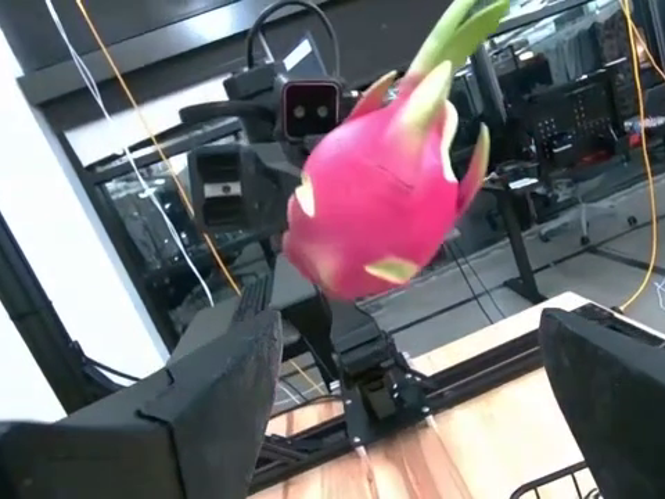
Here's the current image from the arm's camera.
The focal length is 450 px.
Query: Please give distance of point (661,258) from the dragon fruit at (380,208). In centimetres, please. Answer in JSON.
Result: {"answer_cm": 302.9}
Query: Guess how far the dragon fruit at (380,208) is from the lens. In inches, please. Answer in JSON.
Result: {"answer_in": 8.8}
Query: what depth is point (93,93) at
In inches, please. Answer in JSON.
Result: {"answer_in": 129.5}
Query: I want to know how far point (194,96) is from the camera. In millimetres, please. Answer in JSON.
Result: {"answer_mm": 3448}
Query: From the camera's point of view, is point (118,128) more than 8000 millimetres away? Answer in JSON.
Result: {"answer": false}
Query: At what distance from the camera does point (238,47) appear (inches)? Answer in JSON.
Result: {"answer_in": 133.6}
